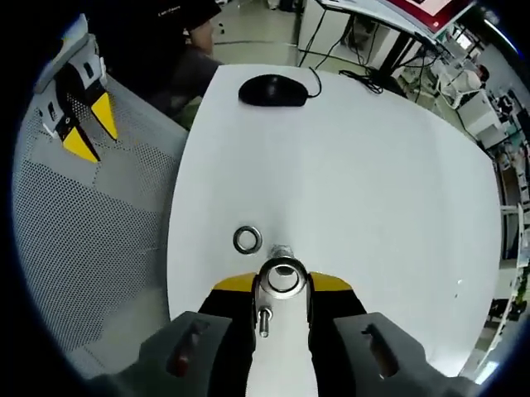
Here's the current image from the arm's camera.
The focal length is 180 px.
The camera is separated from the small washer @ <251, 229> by 21.0 centimetres.
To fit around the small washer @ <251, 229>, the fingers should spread 3.6 centimetres.
